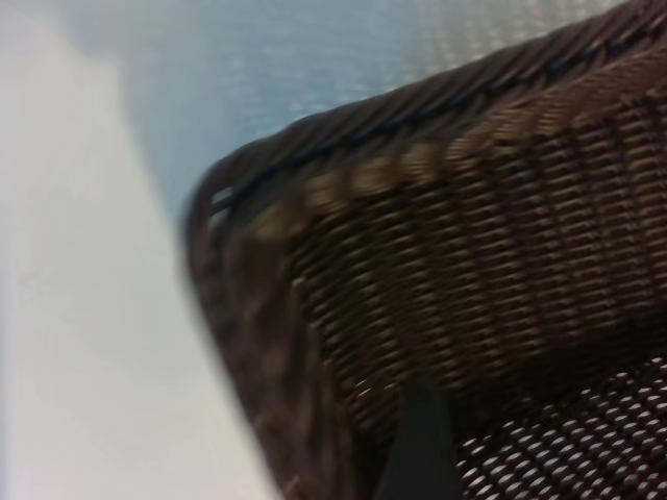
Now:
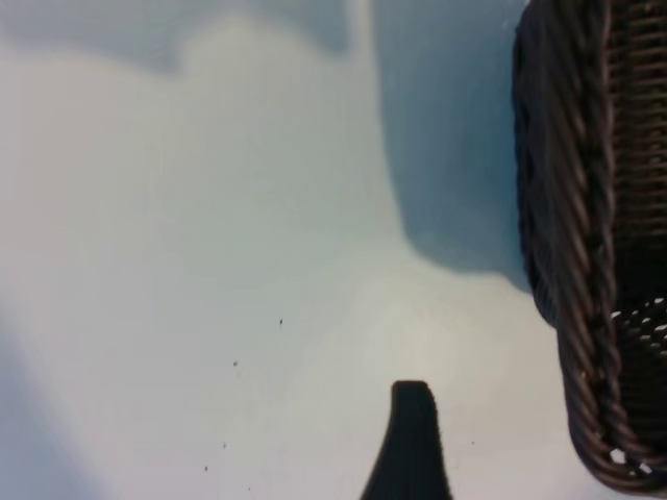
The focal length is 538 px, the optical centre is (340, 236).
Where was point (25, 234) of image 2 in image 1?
out of view
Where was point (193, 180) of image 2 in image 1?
out of view
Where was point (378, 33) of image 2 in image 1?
out of view
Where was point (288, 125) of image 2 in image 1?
out of view
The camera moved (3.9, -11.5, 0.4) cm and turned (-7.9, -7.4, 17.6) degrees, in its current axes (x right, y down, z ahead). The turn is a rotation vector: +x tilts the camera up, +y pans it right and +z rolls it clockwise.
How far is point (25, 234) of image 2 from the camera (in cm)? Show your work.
In image 1: out of view, so can't triangulate
Estimated depth ≈ 17.3 cm
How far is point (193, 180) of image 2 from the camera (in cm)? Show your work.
In image 1: out of view, so can't triangulate
Estimated depth ≈ 17.9 cm
